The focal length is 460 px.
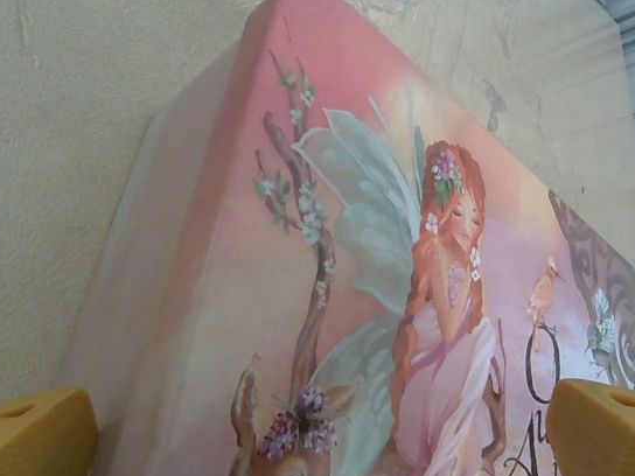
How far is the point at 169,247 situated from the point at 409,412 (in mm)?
66

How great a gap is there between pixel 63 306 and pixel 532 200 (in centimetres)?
16.5

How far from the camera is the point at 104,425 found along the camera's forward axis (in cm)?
9.2

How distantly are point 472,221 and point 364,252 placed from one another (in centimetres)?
5.0

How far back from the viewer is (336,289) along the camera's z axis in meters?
0.096

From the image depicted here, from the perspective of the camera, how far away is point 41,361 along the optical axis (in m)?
0.133

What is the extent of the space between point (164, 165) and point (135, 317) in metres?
0.047

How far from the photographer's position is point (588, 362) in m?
0.183

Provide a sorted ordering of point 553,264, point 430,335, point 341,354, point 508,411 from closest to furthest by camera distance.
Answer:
point 341,354 → point 430,335 → point 508,411 → point 553,264

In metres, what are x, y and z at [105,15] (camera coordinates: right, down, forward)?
(-0.075, -0.079, 0.159)

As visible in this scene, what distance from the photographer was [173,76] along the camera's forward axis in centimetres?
17.3

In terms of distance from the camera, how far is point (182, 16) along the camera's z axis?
0.588 ft

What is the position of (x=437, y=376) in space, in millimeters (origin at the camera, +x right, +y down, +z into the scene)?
(30, 35, 116)

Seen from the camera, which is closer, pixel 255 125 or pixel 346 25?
pixel 255 125

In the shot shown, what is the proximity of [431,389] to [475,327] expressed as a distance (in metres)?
0.027

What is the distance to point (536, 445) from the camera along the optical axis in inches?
5.88

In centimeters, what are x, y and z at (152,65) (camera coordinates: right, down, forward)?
(-6.2, -6.4, 16.8)

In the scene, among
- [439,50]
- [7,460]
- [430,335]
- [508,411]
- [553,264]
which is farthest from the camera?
[439,50]

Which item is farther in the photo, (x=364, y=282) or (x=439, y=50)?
(x=439, y=50)

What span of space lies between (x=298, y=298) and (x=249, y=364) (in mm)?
16

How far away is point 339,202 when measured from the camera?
100 mm

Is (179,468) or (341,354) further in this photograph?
(341,354)

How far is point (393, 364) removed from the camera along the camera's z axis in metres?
0.104
